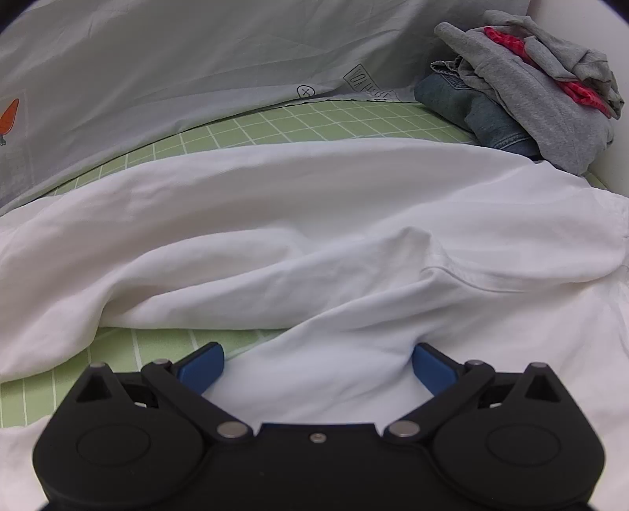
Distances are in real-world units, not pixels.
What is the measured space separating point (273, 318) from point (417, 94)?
0.441m

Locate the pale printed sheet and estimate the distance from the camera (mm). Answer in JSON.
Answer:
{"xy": [197, 59], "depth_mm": 289}

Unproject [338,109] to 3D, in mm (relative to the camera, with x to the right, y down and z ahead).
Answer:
(25, -238, 378)

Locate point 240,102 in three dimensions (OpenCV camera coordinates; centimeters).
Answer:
(-11.2, -23.8, 34.7)

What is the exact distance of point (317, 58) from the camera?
354 mm

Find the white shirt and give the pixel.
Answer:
(315, 220)

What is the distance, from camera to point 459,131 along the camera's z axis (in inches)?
14.51

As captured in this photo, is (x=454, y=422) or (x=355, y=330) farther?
(x=355, y=330)

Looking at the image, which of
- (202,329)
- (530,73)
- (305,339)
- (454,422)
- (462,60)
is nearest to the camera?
(454,422)

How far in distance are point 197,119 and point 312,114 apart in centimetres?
15.7

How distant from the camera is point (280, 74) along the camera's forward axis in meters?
0.355

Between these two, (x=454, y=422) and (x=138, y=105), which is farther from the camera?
(x=138, y=105)

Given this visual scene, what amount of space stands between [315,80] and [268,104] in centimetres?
9.0

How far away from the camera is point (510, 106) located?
253 millimetres

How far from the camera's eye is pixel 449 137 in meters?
0.352

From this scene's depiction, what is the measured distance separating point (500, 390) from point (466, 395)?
19 millimetres

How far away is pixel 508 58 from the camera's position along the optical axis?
0.237 meters

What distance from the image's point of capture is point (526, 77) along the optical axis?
0.221 metres

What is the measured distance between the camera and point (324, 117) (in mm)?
354
